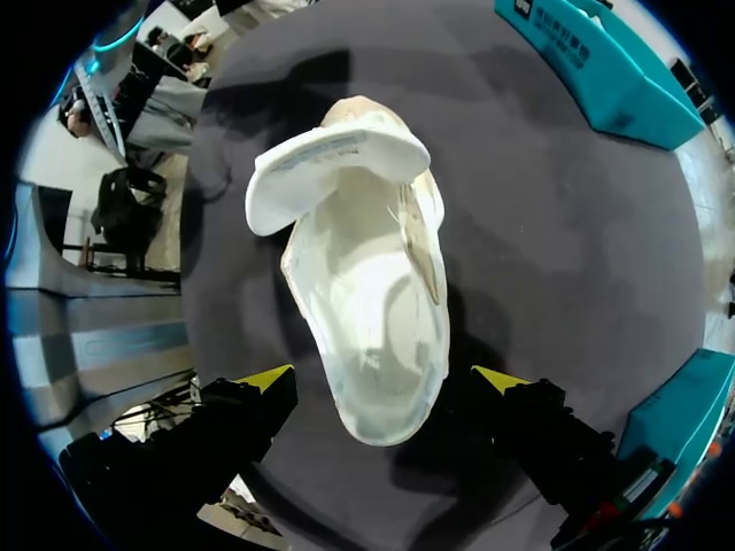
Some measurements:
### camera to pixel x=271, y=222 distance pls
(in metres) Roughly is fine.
Depth: 0.10m.

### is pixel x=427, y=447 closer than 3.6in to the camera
No

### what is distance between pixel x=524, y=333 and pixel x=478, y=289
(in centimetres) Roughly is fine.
Just about 7cm.

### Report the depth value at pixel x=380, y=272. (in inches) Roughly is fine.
About 8in from the camera.

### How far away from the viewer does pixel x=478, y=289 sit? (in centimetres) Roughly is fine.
22cm, roughly.

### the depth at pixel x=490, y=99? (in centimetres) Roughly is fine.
21cm from the camera.

